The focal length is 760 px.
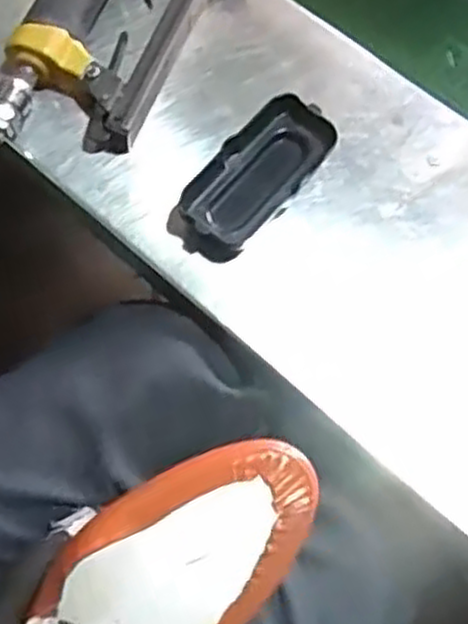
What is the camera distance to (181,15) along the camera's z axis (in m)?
0.501

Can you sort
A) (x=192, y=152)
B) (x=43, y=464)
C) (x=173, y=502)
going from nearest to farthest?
(x=173, y=502) < (x=43, y=464) < (x=192, y=152)

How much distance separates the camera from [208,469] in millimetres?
392

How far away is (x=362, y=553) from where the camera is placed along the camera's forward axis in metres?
0.445

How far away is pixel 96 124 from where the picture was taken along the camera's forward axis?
0.480 m

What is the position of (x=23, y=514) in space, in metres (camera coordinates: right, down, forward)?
(-0.119, 0.113, 0.440)

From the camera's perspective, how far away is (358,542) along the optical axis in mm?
447

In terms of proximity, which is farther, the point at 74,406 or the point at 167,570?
the point at 74,406

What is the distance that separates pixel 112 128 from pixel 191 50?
0.093 meters

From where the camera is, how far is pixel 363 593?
433 mm

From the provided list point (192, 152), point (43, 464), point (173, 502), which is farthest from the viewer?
point (192, 152)

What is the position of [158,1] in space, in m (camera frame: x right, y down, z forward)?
(-0.055, -0.224, 0.528)

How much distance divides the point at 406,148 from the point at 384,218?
5.6 cm

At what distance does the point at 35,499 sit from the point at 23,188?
2.153 ft

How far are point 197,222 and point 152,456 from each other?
0.139 m

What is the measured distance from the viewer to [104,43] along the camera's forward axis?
0.532 m

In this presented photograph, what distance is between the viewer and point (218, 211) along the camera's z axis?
486 millimetres

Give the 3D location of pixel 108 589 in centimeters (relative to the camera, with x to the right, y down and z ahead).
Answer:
(-6.3, 13.7, 39.7)

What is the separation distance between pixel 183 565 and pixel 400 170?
0.917ft

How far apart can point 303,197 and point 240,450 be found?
174mm

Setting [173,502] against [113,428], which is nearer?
[173,502]

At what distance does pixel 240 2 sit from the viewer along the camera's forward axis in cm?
55.4

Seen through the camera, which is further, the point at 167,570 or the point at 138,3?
the point at 138,3
